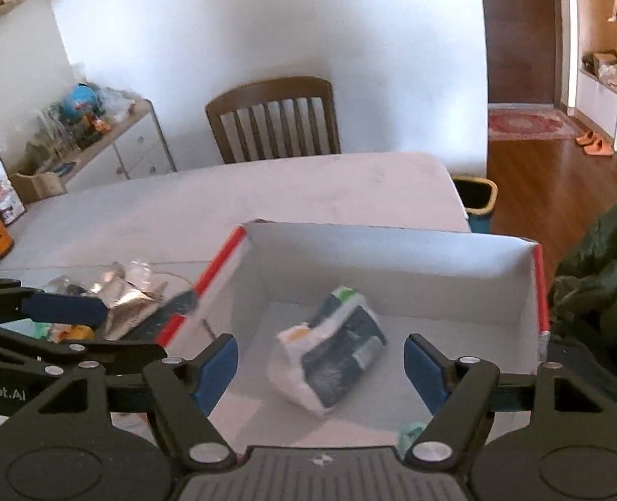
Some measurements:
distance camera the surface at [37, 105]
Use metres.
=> 1.119 metres
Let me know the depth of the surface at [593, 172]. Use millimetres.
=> 1732 millimetres
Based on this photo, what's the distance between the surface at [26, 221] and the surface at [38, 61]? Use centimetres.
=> 76.1 centimetres
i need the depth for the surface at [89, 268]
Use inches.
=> 22.9 inches
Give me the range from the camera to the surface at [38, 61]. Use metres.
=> 1.087 metres
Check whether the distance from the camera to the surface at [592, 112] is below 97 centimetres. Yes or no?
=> No
